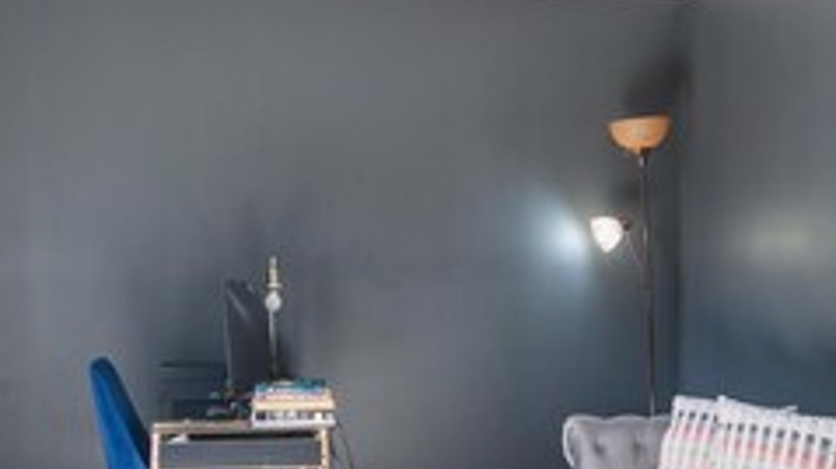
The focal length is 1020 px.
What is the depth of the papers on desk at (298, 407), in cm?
351.0
